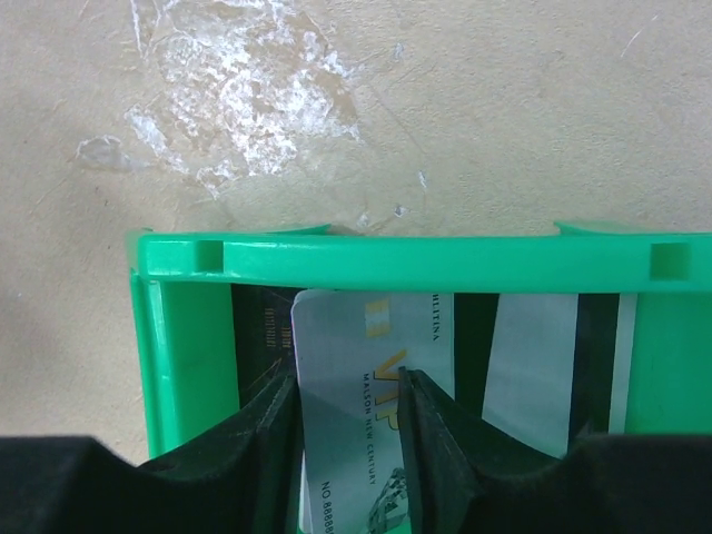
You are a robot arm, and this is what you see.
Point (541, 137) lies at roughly 15.9 centimetres from the camera.
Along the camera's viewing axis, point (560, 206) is 16.0 centimetres out.
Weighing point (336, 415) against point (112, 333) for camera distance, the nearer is point (336, 415).
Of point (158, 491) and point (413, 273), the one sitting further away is point (413, 273).
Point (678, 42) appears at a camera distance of 14.7 centimetres.
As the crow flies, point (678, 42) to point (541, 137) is 4.8 centimetres.
